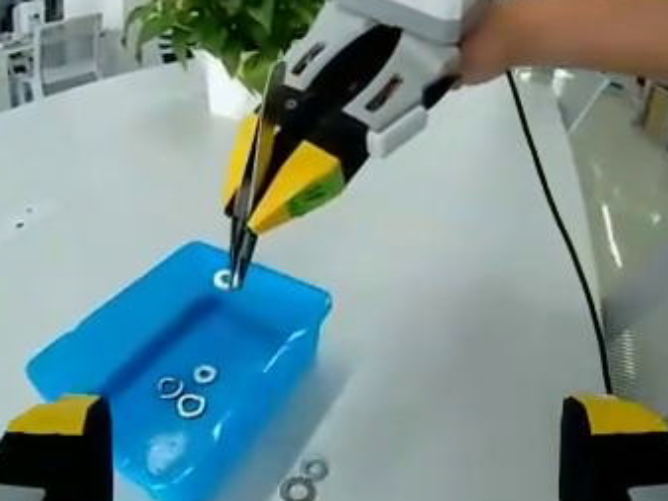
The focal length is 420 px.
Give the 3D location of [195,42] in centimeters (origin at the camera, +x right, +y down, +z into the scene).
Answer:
(-22.0, -32.4, 57.5)

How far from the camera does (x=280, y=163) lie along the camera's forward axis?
0.637 feet

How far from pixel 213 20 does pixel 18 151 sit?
1.306 ft

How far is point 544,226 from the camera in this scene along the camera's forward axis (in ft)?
1.576

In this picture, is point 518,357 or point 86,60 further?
point 86,60

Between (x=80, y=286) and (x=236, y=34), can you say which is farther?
(x=236, y=34)

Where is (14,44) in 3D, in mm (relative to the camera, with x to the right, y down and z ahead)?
(-2073, -1272, 1868)

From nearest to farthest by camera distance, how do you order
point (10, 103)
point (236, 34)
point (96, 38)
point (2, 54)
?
point (236, 34), point (2, 54), point (10, 103), point (96, 38)

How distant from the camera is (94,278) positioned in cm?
33.2

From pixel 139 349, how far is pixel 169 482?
0.439 feet

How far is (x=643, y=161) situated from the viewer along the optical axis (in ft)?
10.968

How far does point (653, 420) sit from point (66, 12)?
13.162 feet

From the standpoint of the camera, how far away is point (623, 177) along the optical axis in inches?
116.44

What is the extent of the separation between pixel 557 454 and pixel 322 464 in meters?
0.155

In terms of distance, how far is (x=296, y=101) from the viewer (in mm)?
194

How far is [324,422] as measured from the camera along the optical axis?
249mm

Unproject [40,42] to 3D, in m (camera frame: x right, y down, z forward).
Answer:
(-1.621, -1.100, 1.668)

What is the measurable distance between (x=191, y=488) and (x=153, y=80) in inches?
41.84

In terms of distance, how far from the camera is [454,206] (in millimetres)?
503

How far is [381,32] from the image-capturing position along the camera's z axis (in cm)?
20.2

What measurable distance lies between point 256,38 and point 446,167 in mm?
359

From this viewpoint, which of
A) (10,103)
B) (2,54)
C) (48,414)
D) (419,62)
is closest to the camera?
(48,414)

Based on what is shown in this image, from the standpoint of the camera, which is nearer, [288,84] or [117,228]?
[288,84]
